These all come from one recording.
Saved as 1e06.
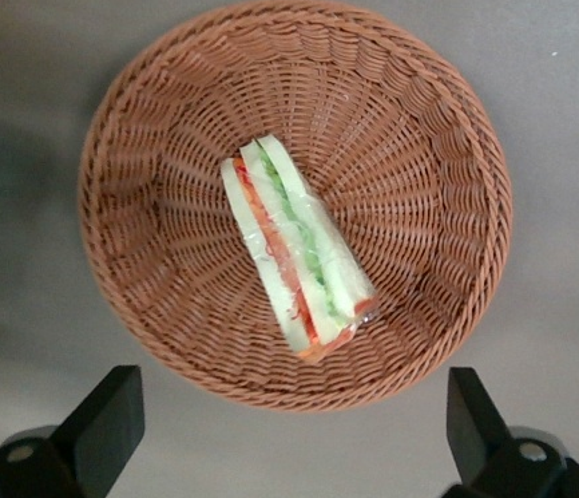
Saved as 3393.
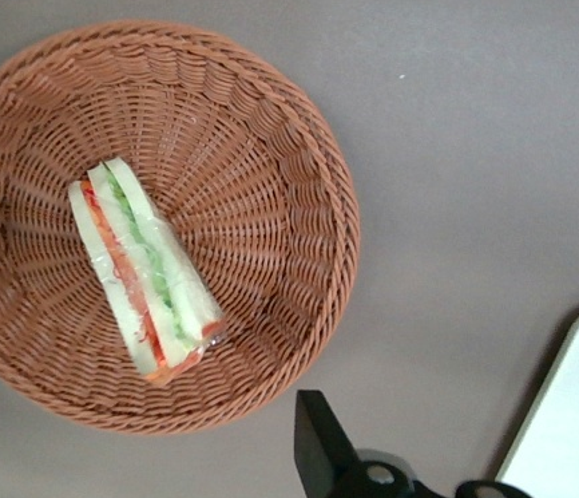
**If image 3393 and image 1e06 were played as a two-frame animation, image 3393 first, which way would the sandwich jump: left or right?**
Right

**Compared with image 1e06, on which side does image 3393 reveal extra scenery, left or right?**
Right

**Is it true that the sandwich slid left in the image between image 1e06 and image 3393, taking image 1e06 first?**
Yes

